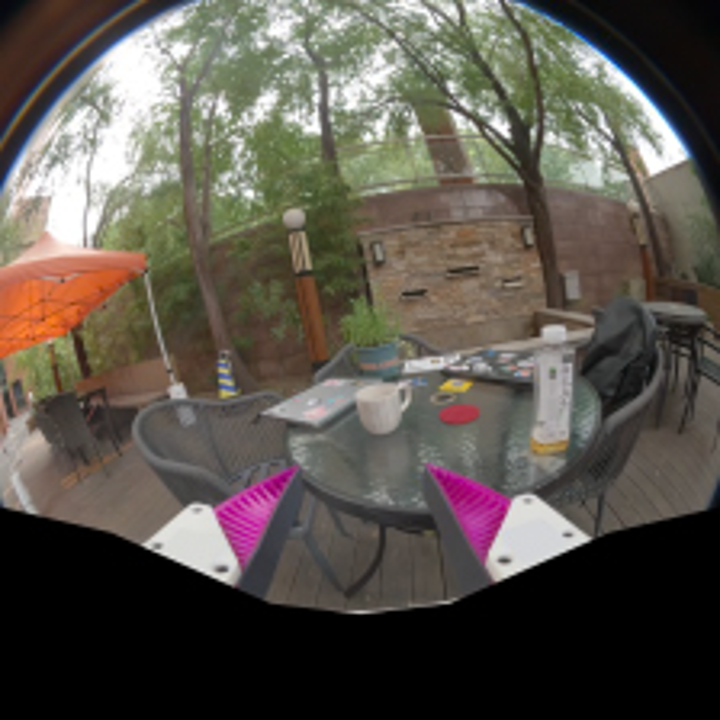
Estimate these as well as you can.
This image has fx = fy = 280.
Between the spot at pixel (432, 390) and the tall bottle-like container at (554, 390), the object deeper in the scene is the spot at pixel (432, 390).
Along the camera's viewing axis, the spot at pixel (570, 441) is 1.2 ft out.
Subtracting the depth of the white cup at (384, 409) from that of the spot at pixel (441, 133) gives 7.8 ft.
The spot at pixel (229, 159) sits 9.1 ft from the camera.
From where the picture was taken, the spot at pixel (580, 220) is about 9.7 ft away.
Along the camera's viewing axis, the spot at pixel (223, 245) is 10.2 ft out.
Along the camera's viewing axis, the spot at pixel (323, 216) is 10.0 ft out.
